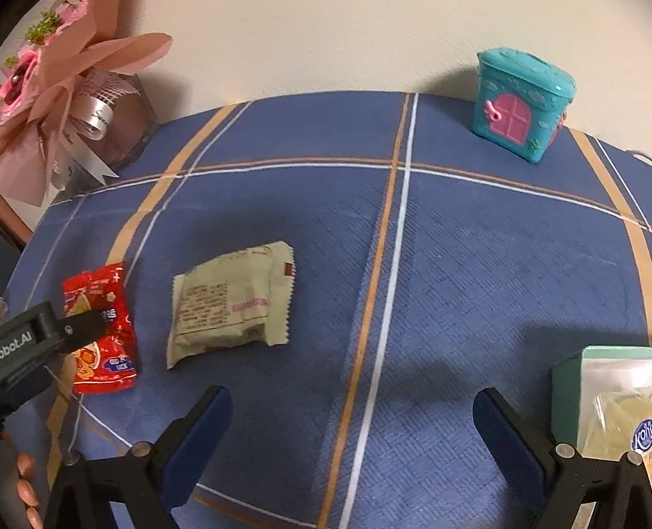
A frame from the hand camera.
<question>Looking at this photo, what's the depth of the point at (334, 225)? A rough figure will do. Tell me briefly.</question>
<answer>176 mm.</answer>
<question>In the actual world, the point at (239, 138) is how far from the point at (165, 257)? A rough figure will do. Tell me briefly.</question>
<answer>Best guess: 143 mm.</answer>
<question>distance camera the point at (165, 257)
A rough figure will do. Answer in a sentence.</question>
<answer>The point at (165, 257) sits about 192 mm away.</answer>
